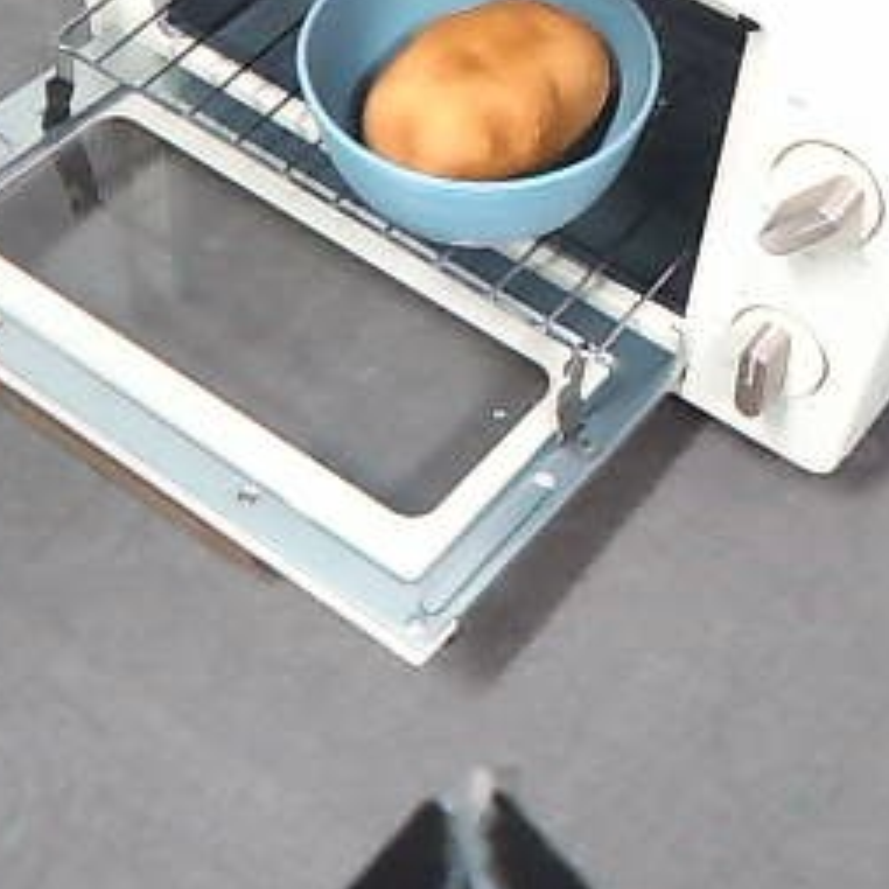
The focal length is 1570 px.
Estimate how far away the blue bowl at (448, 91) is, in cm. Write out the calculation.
Real span ≈ 11.9 cm
Edge pixels: (302, 91), (656, 91)
Span in the image = 656 - 302 = 354 px
Distance = focal length * real span / span in the image = 1570 * 11.9 / 354 = 52.8 cm
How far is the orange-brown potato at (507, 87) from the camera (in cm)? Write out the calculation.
Real span ≈ 7.9 cm
Edge pixels: (372, 87), (607, 87)
Span in the image = 607 - 372 = 235 px
Distance = focal length * real span / span in the image = 1570 * 7.9 / 235 = 52.8 cm
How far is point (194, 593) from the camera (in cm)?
56.7
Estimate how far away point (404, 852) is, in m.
0.116
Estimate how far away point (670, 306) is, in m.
0.595
